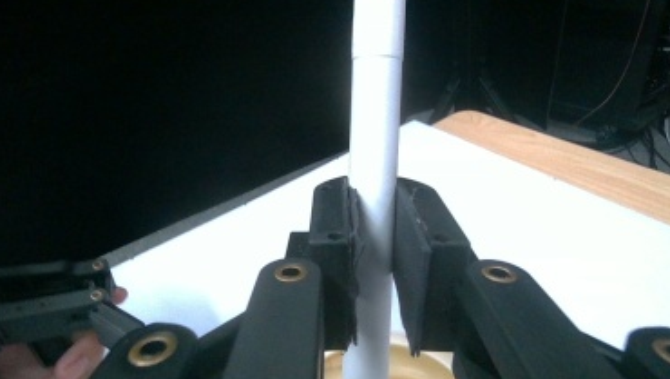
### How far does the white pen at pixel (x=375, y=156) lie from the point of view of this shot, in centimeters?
8.5cm

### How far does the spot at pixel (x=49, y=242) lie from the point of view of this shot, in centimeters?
69.3cm

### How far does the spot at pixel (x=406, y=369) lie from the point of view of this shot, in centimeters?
16.9cm

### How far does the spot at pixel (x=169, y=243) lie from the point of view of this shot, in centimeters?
40.2cm

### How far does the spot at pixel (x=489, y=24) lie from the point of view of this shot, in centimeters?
134.8cm

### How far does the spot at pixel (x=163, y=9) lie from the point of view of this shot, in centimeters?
66.3cm

